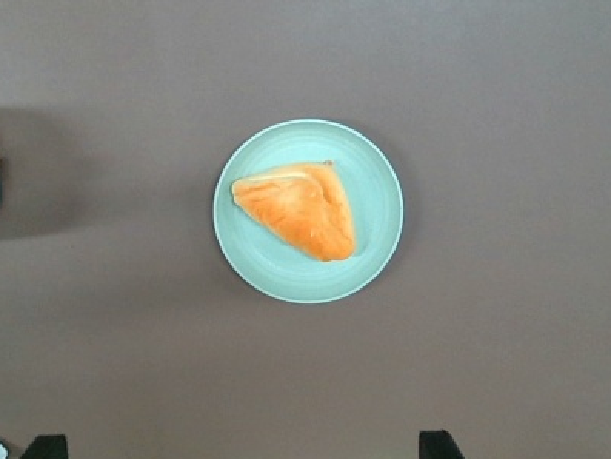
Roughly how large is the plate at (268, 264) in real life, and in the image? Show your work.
Physical size ≈ 20.1 cm
Opposite edges: (213, 211), (402, 211)
Apparent size = 402 - 213 = 189 px
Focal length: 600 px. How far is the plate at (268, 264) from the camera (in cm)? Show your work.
Distance from the camera = focal length × physical size / apparent size = 600 × 20.1 / 189 = 63.8 cm
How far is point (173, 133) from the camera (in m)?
0.63
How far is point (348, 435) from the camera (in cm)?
70.9
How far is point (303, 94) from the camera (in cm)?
61.6
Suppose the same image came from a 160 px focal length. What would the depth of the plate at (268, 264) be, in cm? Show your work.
Distance from the camera = focal length × physical size / apparent size = 160 × 20.1 / 189 = 17.0 cm
